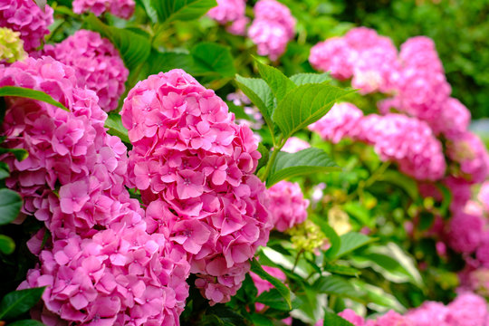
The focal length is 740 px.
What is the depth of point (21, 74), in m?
0.710
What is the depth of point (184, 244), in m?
0.783
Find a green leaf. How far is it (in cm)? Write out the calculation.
Location: (305, 106)
Edges: (275, 122), (353, 91)
Apparent size = √((353 − 275)² + (122 − 91)²) = 84 px
Physical size ≈ 9.8 cm
Distance from the camera = focal length × physical size / apparent size = 740 × 9.8 / 84 = 86.3 cm
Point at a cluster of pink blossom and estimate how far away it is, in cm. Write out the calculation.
Location: (197, 177)
Edges: (158, 75), (239, 285)
Apparent size = √((239 − 158)² + (285 − 75)²) = 225 px
Physical size ≈ 24.2 cm
Distance from the camera = focal length × physical size / apparent size = 740 × 24.2 / 225 = 79.6 cm
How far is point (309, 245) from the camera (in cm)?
101.3
